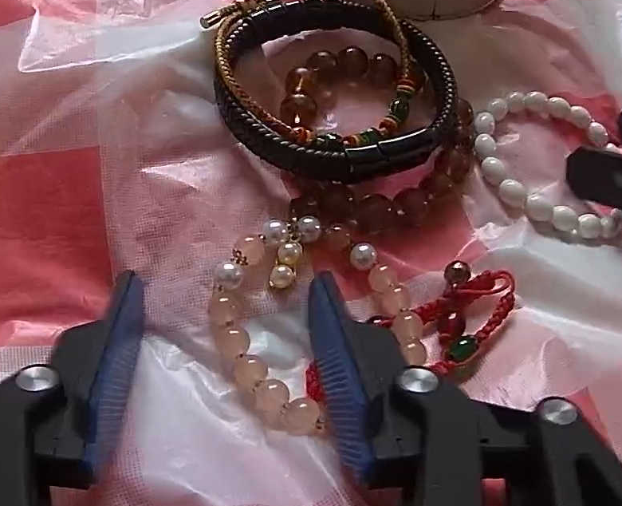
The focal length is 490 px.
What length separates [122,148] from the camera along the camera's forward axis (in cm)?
12.9

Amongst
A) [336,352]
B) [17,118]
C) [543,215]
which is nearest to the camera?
[336,352]

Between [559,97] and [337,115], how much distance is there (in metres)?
0.095

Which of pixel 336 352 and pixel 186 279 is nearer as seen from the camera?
pixel 336 352

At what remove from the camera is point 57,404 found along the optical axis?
7.3 cm

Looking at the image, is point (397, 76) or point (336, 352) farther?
point (397, 76)

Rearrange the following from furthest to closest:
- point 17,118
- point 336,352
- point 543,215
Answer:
point 543,215
point 17,118
point 336,352

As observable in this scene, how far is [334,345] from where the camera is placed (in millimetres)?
100

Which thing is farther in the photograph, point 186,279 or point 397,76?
point 397,76

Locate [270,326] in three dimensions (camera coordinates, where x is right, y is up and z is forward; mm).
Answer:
(-10, -18, 122)

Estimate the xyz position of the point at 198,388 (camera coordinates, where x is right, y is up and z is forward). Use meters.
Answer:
(-0.025, -0.032, 0.109)

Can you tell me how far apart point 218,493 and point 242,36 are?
135 mm

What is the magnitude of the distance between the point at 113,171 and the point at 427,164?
0.096 meters

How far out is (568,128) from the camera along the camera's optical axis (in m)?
0.169

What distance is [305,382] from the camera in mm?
116

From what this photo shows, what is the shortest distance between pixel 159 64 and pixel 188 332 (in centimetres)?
8.2

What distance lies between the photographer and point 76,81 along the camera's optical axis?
0.415 feet

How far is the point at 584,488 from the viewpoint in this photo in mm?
66

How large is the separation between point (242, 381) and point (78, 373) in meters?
0.042

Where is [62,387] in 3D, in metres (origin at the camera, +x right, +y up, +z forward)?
(-0.041, -0.025, 0.075)

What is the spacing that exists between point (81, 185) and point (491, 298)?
0.117m

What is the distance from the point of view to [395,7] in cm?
18.7

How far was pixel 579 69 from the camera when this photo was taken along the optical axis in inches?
7.16
